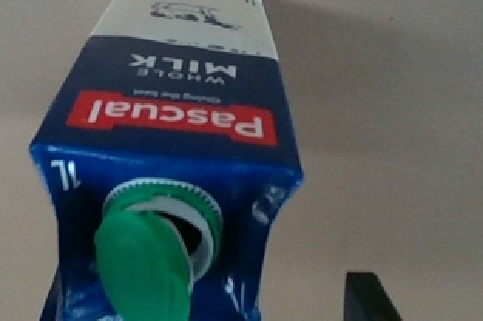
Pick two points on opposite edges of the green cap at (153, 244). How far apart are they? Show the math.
Real span ≈ 3.5 cm
Opposite edges: (124, 318), (179, 182)
Span in pixels = √((179 − 124)² + (318 − 182)²) = 147 px
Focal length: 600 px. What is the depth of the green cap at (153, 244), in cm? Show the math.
Depth = focal length × real span / span in pixels = 600 × 3.5 / 147 = 14.3 cm
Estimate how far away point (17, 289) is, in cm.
40.8
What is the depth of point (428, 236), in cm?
38.8
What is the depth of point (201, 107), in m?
0.176
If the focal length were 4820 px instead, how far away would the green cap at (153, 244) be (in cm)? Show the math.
Depth = focal length × real span / span in pixels = 4820 × 3.5 / 147 = 114.8 cm
